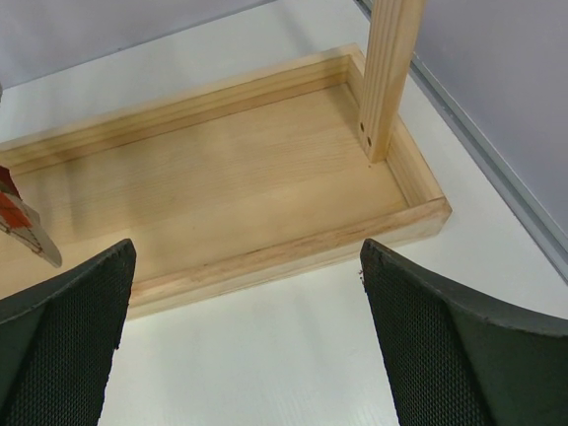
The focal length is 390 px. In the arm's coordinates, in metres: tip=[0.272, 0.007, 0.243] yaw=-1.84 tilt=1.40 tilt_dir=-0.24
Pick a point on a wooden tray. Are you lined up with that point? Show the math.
Wooden tray: pixel (247, 180)
Spot straight below the gripper: (290, 348)
Gap right in the image ≈ -0.038 m
Gap up in the image ≈ 0.179 m
Image right, in the arm's axes = (cos(yaw), sin(yaw)) = (cos(-1.84), sin(-1.84)) = (-0.266, -0.964)
Image up, in the arm's axes = (-sin(yaw), cos(yaw)) = (0.964, -0.266)
Move = gap right × image right + gap up × image up = -0.038 × (-0.266, -0.964) + 0.179 × (0.964, -0.266) = (0.183, -0.011) m
Goal = tip + move = (0.272, 0.007) + (0.183, -0.011) = (0.455, -0.004) m
Distance to move = √(0.183² + (-0.011)²) = 0.183 m
Lined up (within 0.02 m)? 0.183 ≥ 0.02, so no
